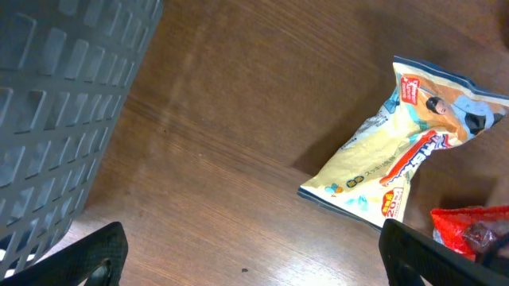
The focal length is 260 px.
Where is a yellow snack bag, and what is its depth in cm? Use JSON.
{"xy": [439, 110], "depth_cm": 23.4}
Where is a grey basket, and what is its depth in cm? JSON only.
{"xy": [75, 42], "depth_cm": 15.8}
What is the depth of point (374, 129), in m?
0.300
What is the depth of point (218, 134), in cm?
31.5
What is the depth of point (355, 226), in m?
0.333
